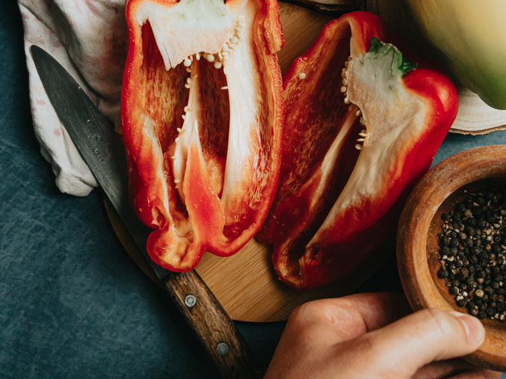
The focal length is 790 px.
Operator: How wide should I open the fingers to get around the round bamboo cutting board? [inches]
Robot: 5.6
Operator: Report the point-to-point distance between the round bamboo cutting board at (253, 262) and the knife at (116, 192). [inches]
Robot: 2.7
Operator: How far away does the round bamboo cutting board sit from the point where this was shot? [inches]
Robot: 14.1
